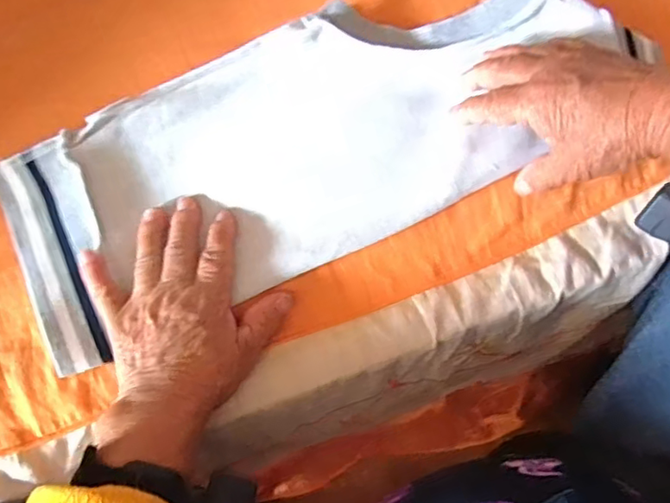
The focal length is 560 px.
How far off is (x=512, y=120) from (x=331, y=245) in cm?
14.4

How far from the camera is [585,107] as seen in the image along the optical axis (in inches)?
13.24

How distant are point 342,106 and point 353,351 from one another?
18.1 centimetres

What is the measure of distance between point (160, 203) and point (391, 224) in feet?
0.559

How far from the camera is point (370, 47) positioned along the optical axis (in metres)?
0.435

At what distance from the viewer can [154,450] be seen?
31.2cm

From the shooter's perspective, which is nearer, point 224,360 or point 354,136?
point 224,360

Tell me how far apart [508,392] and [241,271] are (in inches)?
13.18

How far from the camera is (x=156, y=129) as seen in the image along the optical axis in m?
0.432

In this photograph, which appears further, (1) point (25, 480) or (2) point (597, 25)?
(2) point (597, 25)

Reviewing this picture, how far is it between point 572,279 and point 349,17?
0.813ft

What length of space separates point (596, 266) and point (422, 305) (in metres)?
0.126

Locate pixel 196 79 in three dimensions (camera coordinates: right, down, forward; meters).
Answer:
(-0.099, -0.121, 0.431)

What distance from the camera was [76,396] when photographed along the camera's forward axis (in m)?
0.387

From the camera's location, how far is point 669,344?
354mm

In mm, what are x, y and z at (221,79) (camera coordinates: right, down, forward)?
(-81, -122, 434)

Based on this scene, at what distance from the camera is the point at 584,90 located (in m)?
0.337

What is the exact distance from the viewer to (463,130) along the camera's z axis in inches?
16.43

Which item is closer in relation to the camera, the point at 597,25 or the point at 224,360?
the point at 224,360

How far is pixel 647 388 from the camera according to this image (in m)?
0.357

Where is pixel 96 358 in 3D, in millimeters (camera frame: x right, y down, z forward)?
(-164, 75, 389)
